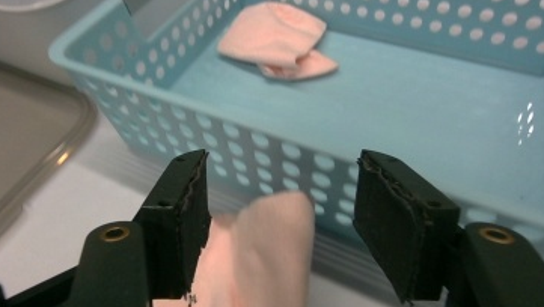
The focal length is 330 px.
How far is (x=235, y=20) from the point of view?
0.967 feet

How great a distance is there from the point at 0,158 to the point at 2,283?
0.10 metres

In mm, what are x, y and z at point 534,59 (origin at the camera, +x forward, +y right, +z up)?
(258, 198, 71)

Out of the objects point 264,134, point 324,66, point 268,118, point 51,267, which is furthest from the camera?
point 324,66

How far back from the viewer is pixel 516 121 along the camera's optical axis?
0.24m

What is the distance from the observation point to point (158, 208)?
0.07m

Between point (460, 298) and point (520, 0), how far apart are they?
0.26 m

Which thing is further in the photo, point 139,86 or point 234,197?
point 234,197

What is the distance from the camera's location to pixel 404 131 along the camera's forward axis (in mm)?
234

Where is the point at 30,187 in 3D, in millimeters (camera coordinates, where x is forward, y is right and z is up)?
(215, -166, -23)

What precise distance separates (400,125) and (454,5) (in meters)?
0.10

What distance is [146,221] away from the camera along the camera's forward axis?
0.226 feet

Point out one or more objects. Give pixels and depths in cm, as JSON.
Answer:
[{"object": "pink sock", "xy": [252, 267], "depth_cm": 14.2}]

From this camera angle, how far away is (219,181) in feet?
0.68

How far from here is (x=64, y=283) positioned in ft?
0.20

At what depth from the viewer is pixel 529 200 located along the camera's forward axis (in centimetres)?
20.0

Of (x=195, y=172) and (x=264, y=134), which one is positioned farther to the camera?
(x=264, y=134)

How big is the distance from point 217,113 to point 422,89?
185mm
